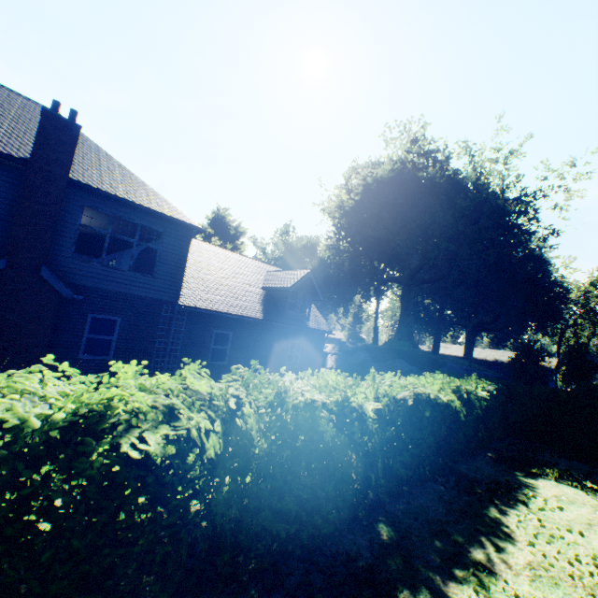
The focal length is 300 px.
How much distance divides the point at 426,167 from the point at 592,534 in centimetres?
3609

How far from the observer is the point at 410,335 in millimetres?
44188

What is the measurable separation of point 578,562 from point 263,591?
5626mm

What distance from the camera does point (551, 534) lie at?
18.6 ft

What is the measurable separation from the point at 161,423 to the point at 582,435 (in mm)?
16654

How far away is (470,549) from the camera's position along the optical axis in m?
5.05

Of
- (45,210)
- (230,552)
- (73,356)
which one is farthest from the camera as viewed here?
(73,356)

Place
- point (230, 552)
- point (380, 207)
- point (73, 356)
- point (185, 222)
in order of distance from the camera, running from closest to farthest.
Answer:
point (230, 552), point (73, 356), point (185, 222), point (380, 207)

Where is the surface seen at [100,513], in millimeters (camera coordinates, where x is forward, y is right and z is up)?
(2572, -1708, -1845)

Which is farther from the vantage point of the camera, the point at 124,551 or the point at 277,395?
the point at 277,395

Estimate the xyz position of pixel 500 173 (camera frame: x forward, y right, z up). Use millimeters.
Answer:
(26984, 18172, 11342)

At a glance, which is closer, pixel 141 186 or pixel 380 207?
pixel 141 186

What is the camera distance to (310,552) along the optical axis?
4.29 m

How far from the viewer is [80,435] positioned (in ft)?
8.86

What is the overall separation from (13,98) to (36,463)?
1672 centimetres

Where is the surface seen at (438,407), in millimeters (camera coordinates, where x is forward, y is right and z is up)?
(8117, 3792, -2955)

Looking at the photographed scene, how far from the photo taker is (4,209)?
912 centimetres

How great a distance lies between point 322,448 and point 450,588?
242 centimetres

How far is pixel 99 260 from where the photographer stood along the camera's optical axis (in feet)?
83.1

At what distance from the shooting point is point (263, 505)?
4117 millimetres

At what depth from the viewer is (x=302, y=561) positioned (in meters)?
4.11

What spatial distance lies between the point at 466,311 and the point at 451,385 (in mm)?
46353

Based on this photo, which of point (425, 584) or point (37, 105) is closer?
point (425, 584)
